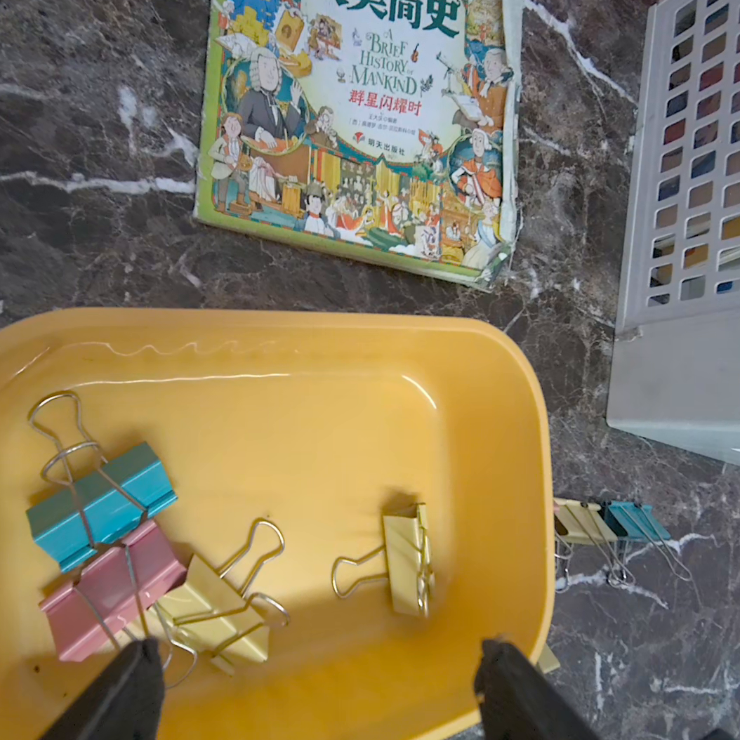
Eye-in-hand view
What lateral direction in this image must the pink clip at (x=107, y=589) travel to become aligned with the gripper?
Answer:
Right.
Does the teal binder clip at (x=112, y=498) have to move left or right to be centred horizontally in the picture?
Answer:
Right.
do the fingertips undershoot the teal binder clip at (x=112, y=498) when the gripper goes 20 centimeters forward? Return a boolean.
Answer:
False
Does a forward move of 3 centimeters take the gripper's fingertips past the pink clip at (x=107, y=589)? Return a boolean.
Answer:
False
